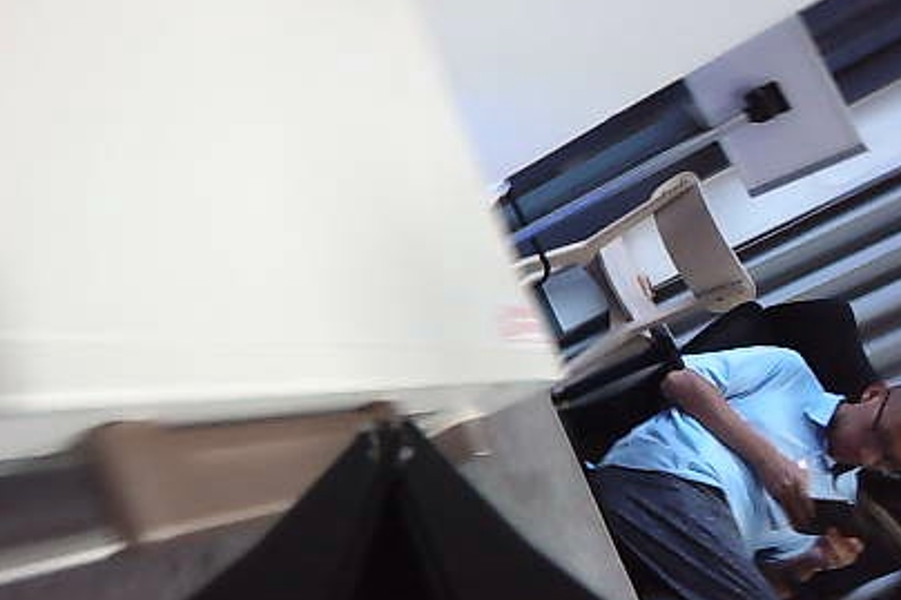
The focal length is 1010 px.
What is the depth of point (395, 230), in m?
0.37
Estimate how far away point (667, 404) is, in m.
2.26
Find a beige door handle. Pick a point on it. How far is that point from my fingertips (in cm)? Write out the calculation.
Where the fingertips would meet: at (397, 495), depth ~ 12.3 cm
Beige door handle: at (226, 469), depth ~ 23.8 cm
Ahead = object depth - fingertip depth = 23.8 - 12.3 = 11.5 cm
Right of the fingertips ~ -3.9 cm
Down from the fingertips ~ 2.2 cm
Straight-line distance = sqrt(ahead**2 + right**2 + down**2) = sqrt(11.5**2 + (-3.9)**2 + 2.2**2) = 12.3 cm
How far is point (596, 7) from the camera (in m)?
1.33
